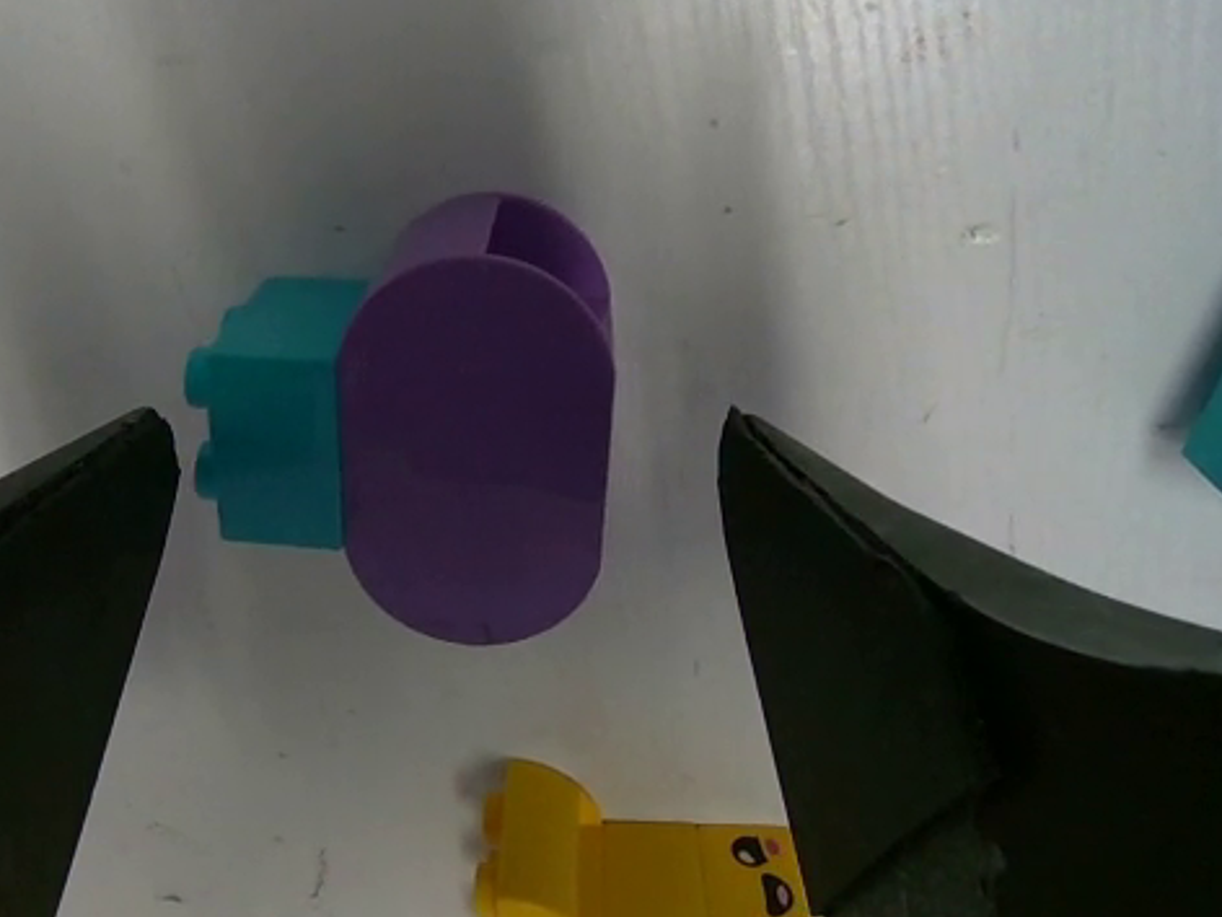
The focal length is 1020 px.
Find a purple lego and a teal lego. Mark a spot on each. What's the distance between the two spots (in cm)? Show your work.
Purple lego: at (477, 350), depth ≈ 13.7 cm
Teal lego: at (265, 382), depth ≈ 14.3 cm
Offset in the image plane ≈ 3.0 cm
Depth offset = 14.3 - 13.7 = 0.6 cm
Total distance = sqrt(offset in the image plane^2 + depth offset^2) = sqrt(3.0^2 + 0.6^2) = 3.1 cm
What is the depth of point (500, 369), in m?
0.137
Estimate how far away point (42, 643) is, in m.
0.106
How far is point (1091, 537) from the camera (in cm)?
17.5
